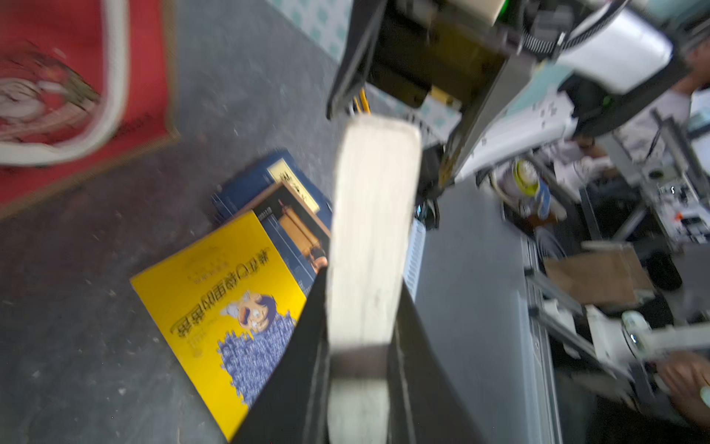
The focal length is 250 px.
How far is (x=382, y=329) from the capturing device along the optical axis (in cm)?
6.9

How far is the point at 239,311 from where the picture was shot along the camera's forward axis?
28.0 centimetres

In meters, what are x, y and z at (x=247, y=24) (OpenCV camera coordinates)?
(-0.228, -0.379, 0.531)

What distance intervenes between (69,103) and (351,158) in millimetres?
293

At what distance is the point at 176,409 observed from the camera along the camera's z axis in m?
0.247

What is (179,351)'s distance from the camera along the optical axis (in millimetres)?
250

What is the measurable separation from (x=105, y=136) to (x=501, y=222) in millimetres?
810

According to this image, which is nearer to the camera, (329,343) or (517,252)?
(329,343)

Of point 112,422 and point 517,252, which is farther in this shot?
point 517,252

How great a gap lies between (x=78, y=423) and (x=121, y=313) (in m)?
0.087

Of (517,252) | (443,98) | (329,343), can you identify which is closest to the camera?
(329,343)

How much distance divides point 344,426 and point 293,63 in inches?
24.72

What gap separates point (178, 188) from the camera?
0.333 meters

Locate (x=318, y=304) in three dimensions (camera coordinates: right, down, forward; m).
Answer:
(-0.011, 0.027, 0.078)

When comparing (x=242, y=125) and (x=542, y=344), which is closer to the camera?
(x=242, y=125)

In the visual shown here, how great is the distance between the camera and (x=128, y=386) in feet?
0.791

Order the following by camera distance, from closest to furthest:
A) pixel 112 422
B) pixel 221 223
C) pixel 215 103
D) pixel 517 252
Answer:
pixel 112 422 < pixel 221 223 < pixel 215 103 < pixel 517 252

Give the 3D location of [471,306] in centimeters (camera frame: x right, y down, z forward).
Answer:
(24.5, 18.1, 51.5)

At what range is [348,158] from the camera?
0.061 metres

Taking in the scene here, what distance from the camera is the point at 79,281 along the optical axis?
25.4 cm

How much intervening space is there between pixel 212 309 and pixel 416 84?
0.286 m

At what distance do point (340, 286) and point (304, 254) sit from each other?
0.935 feet

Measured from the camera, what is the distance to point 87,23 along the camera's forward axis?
181 millimetres
